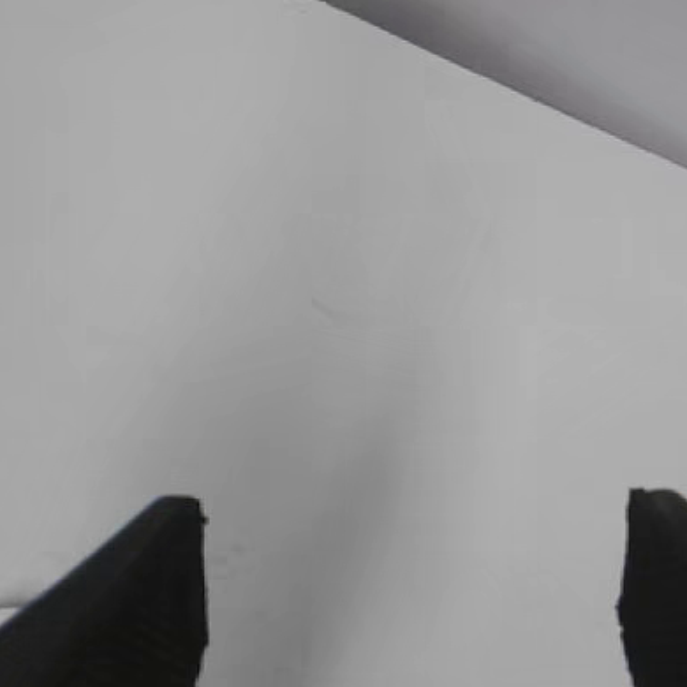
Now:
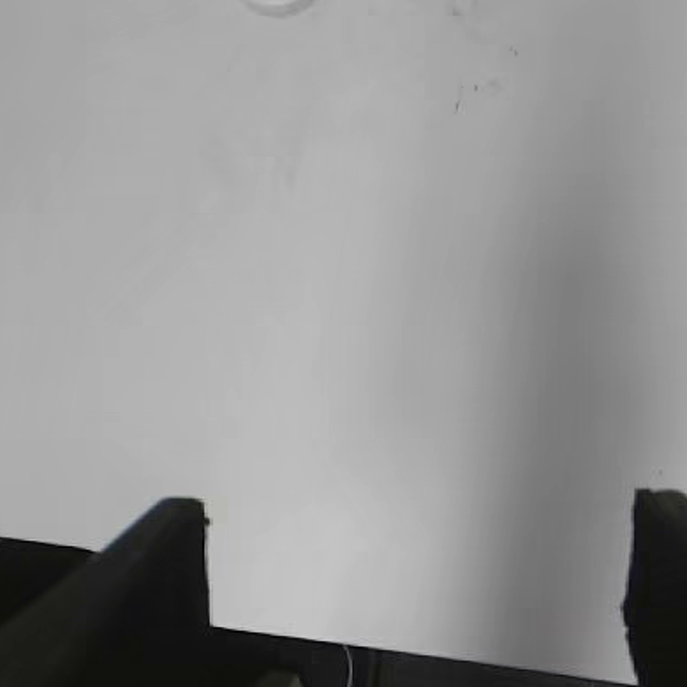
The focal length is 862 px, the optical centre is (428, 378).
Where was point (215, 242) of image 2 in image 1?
out of view
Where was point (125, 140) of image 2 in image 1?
out of view
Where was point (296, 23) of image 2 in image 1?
out of view
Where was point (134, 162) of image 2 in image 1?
out of view
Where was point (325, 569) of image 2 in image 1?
out of view
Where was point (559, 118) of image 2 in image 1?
out of view
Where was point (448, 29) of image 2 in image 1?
out of view
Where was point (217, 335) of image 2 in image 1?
out of view
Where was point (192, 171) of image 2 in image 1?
out of view
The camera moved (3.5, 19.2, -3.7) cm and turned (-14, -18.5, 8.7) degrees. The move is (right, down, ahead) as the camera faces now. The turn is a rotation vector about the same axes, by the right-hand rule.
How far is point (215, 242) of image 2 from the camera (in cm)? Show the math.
In image 1: out of view, so can't triangulate
Estimated depth: about 35.5 cm
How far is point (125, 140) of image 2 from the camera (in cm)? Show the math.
In image 1: out of view, so can't triangulate
Estimated depth: about 35.7 cm
